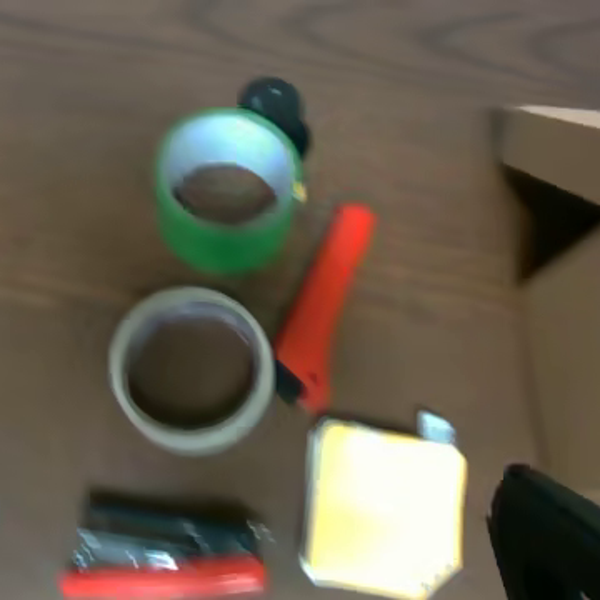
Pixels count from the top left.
### is the white tape roll at <182, 302> left of my fingertips? Return JSON.
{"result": true}

### Which side of the gripper jaws is the green-edged tape roll at <224, 135> on in the image, right or left? Return JSON.
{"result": "left"}

### On screen, must the green-edged tape roll at <224, 135> move down or up to reach the white tape roll at <182, 302>? Return JSON.
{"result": "down"}

